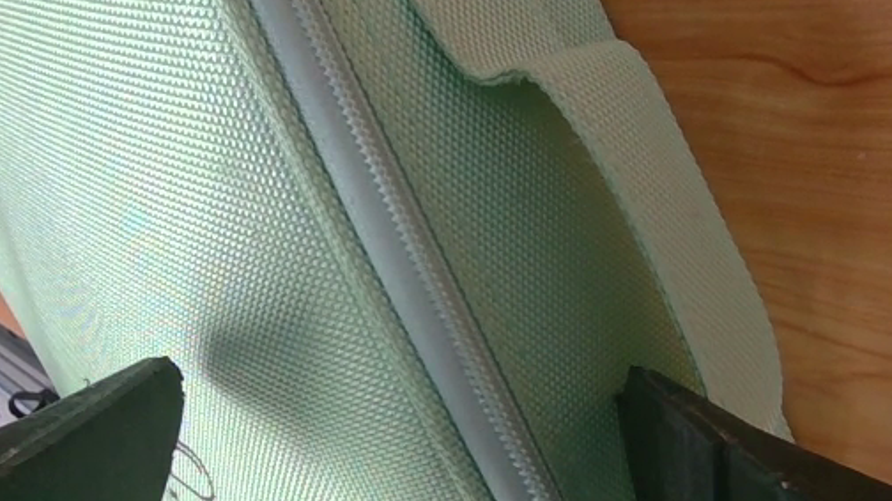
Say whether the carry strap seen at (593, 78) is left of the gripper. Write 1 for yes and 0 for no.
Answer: 0
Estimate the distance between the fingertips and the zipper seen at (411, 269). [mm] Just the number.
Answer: 40
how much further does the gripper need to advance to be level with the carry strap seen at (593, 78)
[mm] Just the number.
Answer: 29
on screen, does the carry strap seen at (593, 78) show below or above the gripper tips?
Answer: above
